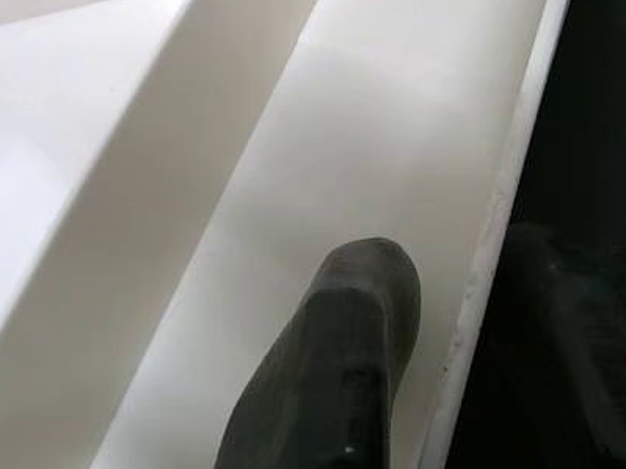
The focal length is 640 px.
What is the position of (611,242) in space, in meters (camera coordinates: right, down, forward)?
(0.059, 0.002, 0.120)

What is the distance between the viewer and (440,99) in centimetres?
14.9

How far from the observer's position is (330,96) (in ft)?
0.519

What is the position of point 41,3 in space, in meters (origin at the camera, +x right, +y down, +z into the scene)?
(-0.079, -0.068, 0.197)

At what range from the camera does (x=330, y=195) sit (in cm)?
14.5

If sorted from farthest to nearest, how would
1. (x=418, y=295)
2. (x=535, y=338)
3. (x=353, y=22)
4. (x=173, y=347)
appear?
(x=353, y=22), (x=173, y=347), (x=418, y=295), (x=535, y=338)

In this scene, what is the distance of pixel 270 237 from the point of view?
14.3cm

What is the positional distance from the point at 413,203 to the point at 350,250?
34 millimetres

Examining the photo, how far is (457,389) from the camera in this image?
68 millimetres

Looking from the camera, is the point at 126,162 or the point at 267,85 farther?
the point at 267,85

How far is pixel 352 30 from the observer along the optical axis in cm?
16.6

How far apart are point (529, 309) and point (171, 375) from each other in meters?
0.082

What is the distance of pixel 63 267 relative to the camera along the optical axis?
106 millimetres

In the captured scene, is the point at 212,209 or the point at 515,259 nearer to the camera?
the point at 515,259

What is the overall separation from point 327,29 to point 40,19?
9.0 cm

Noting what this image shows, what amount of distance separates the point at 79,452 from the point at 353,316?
0.078 metres

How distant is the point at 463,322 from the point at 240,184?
0.299 ft

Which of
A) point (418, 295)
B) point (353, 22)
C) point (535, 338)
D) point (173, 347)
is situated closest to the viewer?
point (535, 338)

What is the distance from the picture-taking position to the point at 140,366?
134mm

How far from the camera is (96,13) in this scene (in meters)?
0.195

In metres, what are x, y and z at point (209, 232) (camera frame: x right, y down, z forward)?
(-0.023, 0.000, 0.147)

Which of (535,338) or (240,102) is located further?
(240,102)

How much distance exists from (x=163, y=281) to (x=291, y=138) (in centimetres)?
4.5
